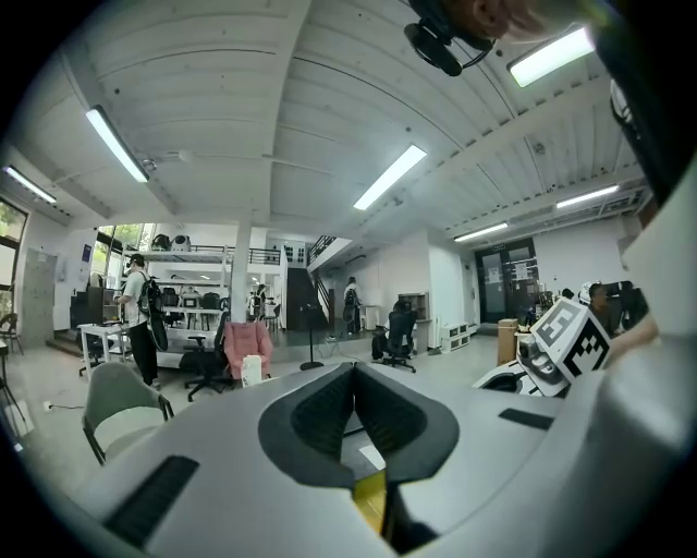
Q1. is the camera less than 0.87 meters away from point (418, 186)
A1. Nope.

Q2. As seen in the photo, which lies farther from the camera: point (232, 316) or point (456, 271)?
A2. Point (456, 271).

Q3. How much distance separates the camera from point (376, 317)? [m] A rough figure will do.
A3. 4.8 meters.

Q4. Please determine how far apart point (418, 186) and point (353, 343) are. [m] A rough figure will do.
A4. 3.2 meters.

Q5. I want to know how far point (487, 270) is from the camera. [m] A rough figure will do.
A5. 4.3 meters.

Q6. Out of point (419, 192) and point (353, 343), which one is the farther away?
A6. Point (353, 343).

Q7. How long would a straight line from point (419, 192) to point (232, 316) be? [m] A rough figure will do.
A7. 3.6 meters.

